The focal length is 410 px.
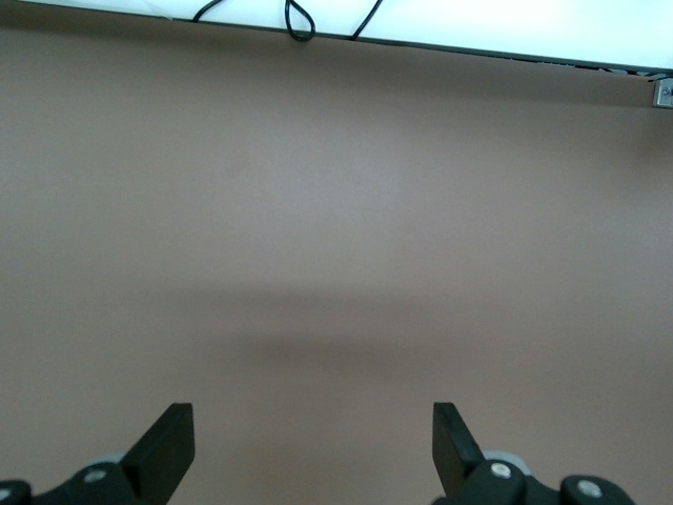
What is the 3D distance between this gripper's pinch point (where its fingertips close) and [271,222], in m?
0.422

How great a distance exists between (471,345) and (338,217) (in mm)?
268

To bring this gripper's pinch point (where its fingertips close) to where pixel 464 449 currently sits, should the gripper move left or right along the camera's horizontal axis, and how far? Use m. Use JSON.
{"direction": "right", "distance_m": 0.046}

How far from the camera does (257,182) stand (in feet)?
1.834

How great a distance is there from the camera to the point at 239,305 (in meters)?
0.572

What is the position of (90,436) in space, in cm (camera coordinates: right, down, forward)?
(-36.2, 26.0, 58.7)

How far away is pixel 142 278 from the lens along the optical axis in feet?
1.855

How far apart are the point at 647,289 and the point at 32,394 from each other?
2.963 feet

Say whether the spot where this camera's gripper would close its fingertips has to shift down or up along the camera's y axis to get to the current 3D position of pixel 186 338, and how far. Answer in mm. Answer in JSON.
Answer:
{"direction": "down", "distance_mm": 53}

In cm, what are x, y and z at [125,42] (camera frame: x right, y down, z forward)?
(-28.5, -28.5, 53.7)

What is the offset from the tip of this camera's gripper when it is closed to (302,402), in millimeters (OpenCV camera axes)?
(-44, 148, 424)

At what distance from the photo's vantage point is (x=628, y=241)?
0.585 meters

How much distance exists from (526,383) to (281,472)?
38.5 cm

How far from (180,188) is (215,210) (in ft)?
0.183

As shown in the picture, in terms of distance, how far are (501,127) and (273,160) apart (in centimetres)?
31.9

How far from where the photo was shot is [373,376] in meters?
0.588

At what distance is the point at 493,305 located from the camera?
58.5 centimetres

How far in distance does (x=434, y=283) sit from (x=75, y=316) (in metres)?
0.509

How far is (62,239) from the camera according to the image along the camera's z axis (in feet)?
1.823

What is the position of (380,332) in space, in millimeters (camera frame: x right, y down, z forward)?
(58, 108, 582)

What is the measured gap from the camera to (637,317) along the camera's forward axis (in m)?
0.595

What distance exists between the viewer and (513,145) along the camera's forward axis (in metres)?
0.568
